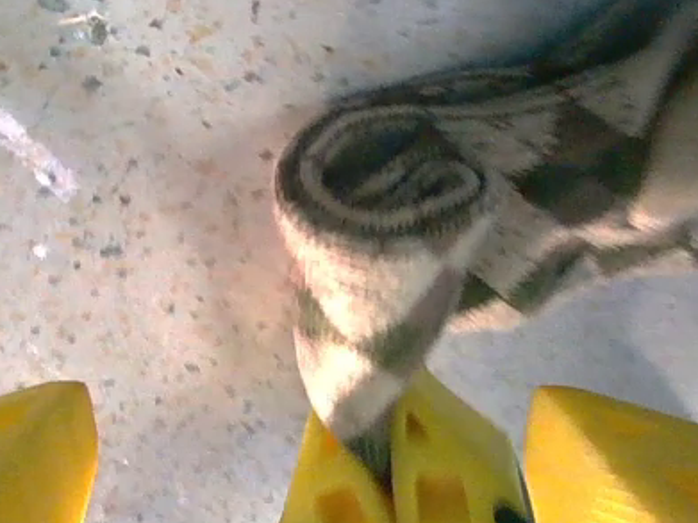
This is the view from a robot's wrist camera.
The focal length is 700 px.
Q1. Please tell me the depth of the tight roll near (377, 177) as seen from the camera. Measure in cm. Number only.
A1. 11.8

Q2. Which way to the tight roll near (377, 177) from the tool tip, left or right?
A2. right

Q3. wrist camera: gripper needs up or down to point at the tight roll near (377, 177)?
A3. up

